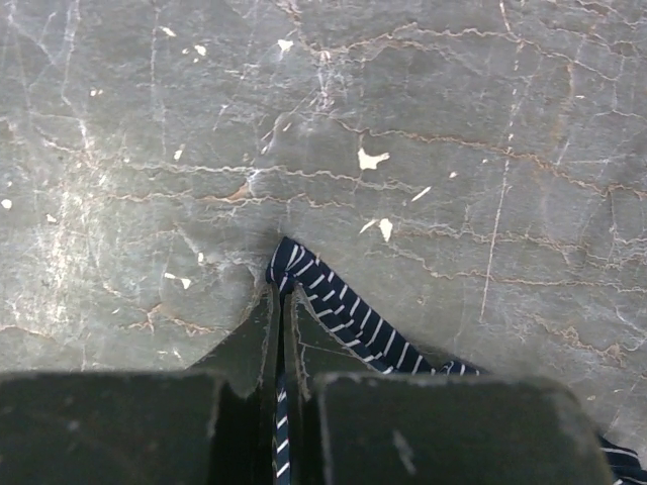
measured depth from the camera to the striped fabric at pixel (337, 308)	15.9 cm
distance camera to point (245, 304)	15.3 cm
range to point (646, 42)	16.4 cm
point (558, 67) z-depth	15.8 cm
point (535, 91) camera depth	15.9 cm
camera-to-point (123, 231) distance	13.8 cm
